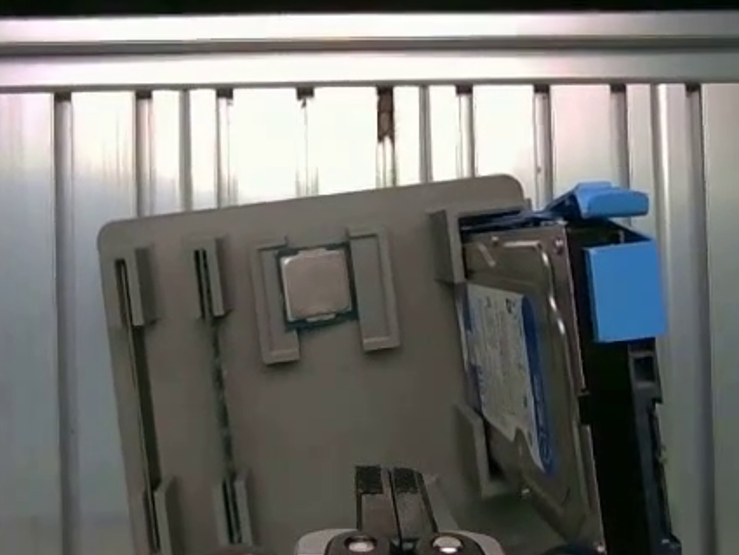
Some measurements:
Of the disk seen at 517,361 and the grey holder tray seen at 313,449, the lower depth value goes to the disk.
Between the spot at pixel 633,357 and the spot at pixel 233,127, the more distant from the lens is the spot at pixel 233,127.
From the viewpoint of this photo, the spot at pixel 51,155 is 32.8 cm away.
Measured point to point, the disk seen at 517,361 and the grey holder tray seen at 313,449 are 13.1 cm apart.
